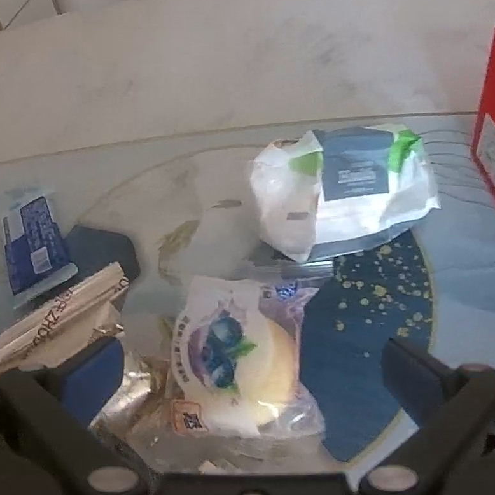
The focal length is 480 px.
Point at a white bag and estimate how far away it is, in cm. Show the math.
Location: (348, 189)
Edges: (258, 206), (432, 173)
Size in the image = √((432 − 258)² + (206 − 173)²) = 177 px
Physical size ≈ 10.5 cm
Depth = focal length × physical size ÷ size in the image = 480 × 10.5 ÷ 177 = 28.5 cm
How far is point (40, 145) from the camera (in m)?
0.39
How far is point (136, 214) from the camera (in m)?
0.33
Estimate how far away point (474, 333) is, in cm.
24.1
